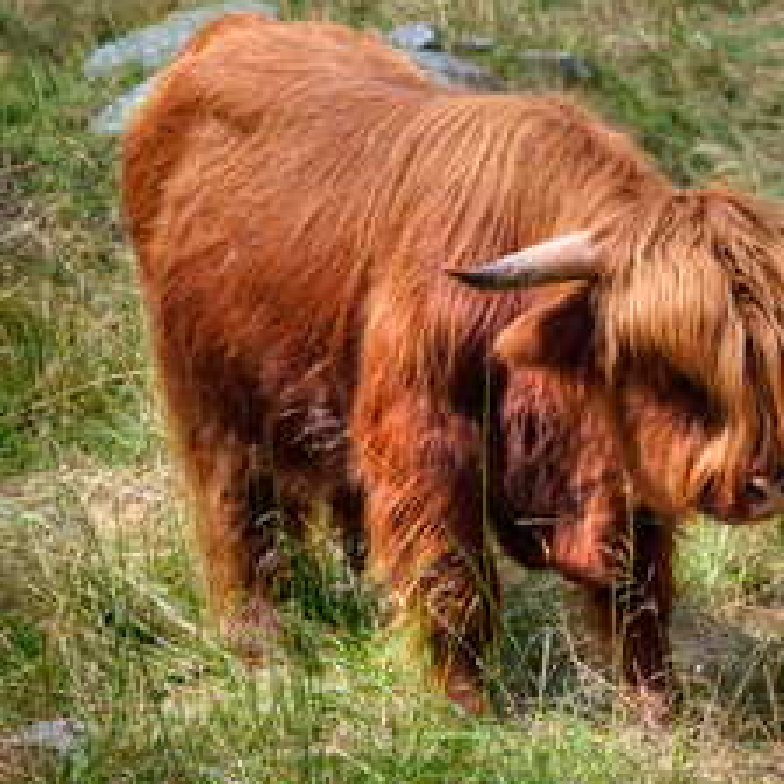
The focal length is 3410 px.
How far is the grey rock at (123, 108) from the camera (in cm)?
1242.2
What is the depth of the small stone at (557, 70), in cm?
1449.2
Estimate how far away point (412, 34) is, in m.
14.094
